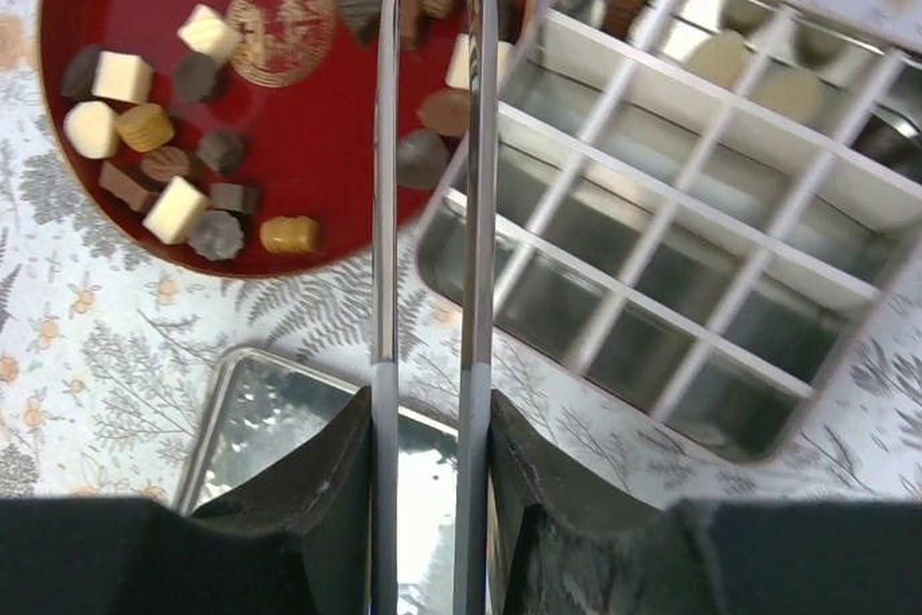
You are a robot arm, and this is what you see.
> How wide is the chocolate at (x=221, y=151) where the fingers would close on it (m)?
0.024 m
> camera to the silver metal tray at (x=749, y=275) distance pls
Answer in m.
0.244 m
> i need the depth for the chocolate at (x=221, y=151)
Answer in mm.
323 mm
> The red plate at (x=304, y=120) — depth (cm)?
33.7 cm
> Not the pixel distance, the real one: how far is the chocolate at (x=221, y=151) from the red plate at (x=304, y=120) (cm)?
5.1 cm
